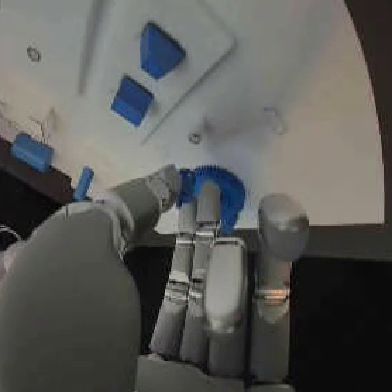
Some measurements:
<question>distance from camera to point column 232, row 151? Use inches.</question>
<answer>6.0 in</answer>
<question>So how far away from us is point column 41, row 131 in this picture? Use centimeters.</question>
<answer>16.2 cm</answer>
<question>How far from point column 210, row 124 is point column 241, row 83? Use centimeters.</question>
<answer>3.6 cm</answer>
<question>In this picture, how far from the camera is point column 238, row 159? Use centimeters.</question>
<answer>15.8 cm</answer>
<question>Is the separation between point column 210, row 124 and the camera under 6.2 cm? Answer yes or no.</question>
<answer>No</answer>
